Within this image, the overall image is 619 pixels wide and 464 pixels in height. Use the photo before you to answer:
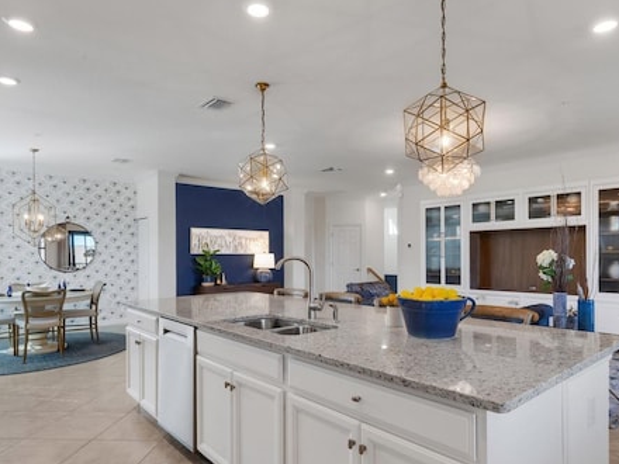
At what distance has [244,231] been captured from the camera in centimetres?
809

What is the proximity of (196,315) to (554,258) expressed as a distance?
2.86 metres

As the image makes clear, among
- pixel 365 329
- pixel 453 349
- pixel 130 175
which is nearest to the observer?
pixel 453 349

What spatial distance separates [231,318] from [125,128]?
9.94 ft

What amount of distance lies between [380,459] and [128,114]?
12.8 ft

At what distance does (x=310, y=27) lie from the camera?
2.59 metres

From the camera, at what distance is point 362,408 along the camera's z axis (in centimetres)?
149

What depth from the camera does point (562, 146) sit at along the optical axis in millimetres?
5361

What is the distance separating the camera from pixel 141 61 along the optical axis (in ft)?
9.99

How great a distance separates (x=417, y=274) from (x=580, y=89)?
4619 millimetres

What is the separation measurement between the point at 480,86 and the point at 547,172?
10.6 feet

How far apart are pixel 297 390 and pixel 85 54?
264 cm

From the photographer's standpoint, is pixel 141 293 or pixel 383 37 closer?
pixel 383 37

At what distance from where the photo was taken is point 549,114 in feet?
13.7

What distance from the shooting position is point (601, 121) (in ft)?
14.4

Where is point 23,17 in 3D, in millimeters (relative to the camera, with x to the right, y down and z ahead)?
(-1631, -1217, 2483)

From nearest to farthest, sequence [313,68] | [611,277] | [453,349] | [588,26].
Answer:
[453,349], [588,26], [313,68], [611,277]

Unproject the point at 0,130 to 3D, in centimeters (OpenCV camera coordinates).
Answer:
(-335, -110, 468)

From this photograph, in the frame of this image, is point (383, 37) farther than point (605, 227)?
No

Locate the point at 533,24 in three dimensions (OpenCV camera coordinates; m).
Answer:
(1.33, -1.23, 2.55)

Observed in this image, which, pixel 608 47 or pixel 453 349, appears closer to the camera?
pixel 453 349

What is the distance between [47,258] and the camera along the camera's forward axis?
7.01 m

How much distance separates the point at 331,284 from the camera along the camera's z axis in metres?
10.1
